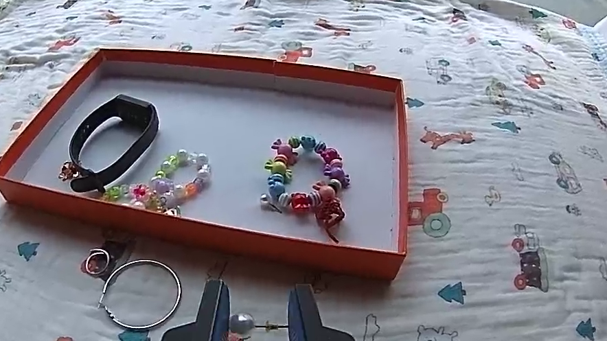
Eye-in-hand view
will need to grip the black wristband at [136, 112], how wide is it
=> About 0.090m
